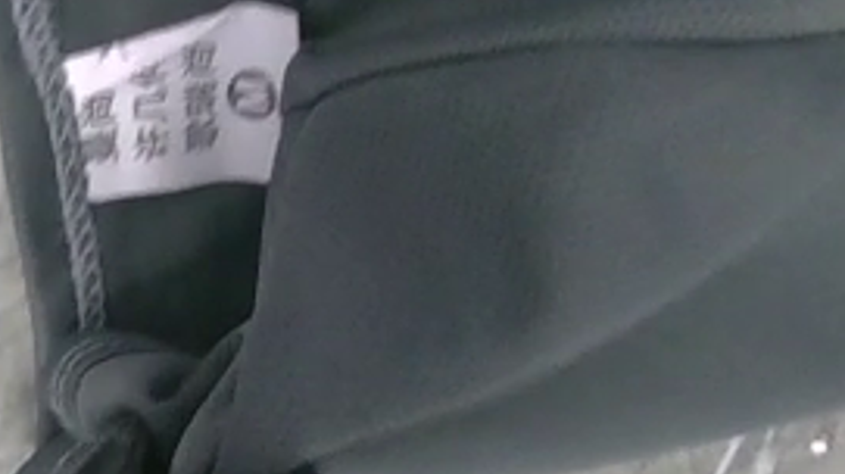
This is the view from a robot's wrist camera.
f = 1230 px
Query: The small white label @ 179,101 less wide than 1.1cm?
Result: No.
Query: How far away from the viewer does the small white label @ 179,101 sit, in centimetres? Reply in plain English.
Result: The small white label @ 179,101 sits about 16.0cm away.
